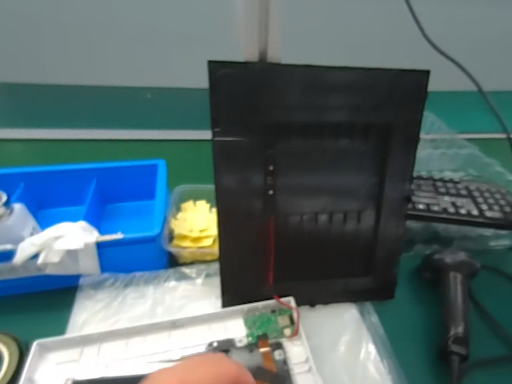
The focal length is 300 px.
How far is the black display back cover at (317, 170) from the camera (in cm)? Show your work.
Edges: (314, 66), (314, 305)
Physical size ≈ 28.9 cm
Apparent size = 305 - 66 = 239 px
Distance = focal length · physical size / apparent size = 300 · 28.9 / 239 = 36.3 cm
